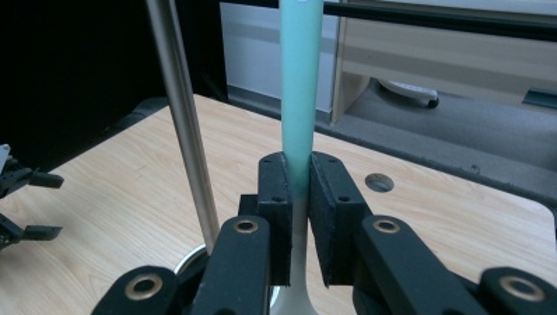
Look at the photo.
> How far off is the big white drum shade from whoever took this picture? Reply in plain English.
This photo doesn't show any big white drum shade.
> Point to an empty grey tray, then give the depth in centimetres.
This image doesn't seem to have an empty grey tray in it.
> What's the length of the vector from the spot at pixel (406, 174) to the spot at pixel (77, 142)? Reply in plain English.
Best guess: 175.4 centimeters.
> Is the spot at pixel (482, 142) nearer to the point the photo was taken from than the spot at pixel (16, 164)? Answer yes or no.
no
